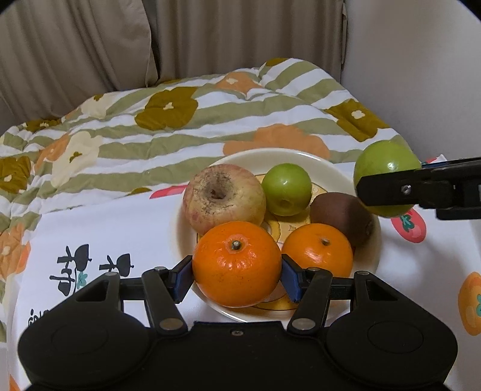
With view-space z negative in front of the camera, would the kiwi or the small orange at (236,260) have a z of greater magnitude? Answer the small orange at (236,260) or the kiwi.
the kiwi

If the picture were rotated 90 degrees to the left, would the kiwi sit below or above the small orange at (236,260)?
above

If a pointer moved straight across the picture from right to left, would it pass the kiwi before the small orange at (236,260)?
yes

